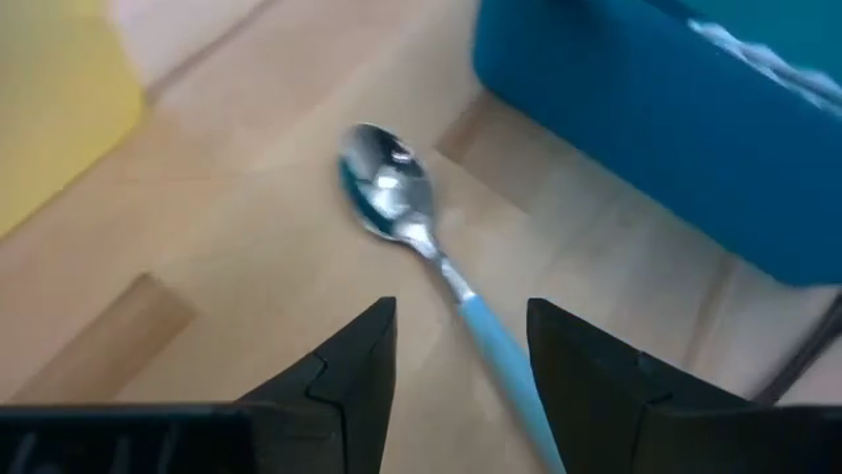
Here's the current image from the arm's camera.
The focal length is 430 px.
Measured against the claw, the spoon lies left.
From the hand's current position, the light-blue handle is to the right.
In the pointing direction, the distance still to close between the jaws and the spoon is five centimetres.
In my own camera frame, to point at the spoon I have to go up.
